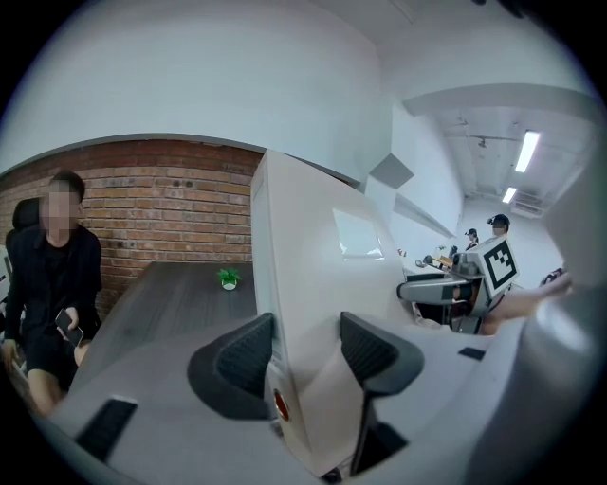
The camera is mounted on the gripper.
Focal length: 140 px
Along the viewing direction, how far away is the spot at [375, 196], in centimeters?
Around 99.3 centimeters.
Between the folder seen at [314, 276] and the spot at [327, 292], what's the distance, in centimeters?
I get 1.6 centimeters.
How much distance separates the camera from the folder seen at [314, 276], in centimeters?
That's 10.1 centimeters.
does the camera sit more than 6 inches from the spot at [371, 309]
Nope
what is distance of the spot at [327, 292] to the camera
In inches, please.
Close to 4.0 inches.
